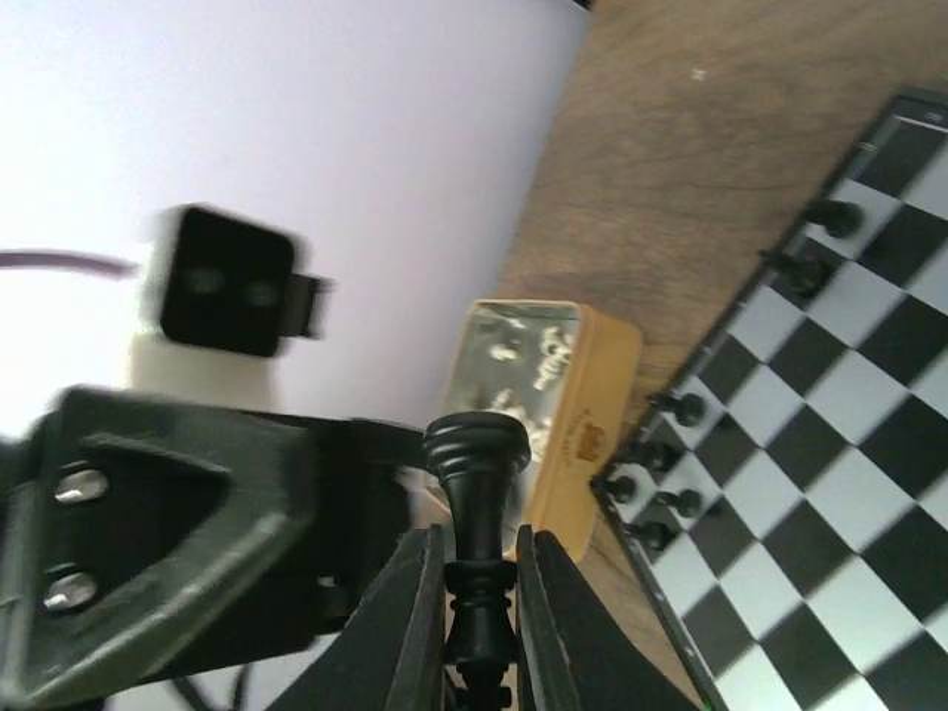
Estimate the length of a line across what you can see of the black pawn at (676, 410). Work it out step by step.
Physical size ≈ 2.6 cm
Endpoints: (659, 410), (704, 410)
Size in pixels = 704 - 659 = 45 px
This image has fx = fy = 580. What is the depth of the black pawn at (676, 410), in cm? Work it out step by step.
Distance = focal length · physical size / size in pixels = 580 · 2.6 / 45 = 33.5 cm
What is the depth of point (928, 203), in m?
0.249
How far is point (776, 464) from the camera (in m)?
0.278
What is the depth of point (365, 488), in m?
0.171
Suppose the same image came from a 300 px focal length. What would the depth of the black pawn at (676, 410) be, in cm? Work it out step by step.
Distance = focal length · physical size / size in pixels = 300 · 2.6 / 45 = 17.3 cm
